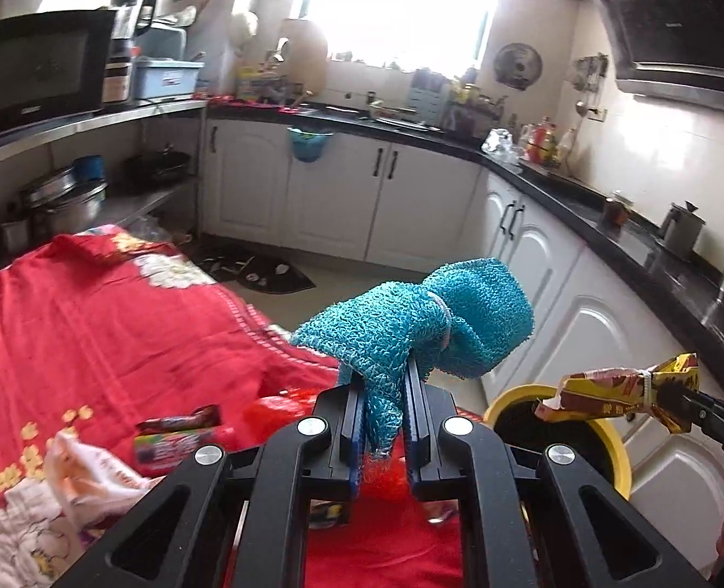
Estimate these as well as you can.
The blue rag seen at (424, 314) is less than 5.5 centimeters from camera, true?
No.
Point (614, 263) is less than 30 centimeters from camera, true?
No.
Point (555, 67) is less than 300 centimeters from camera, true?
Yes.
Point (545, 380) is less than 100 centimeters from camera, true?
Yes.
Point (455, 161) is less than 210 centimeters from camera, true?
Yes.
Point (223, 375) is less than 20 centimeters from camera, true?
No.
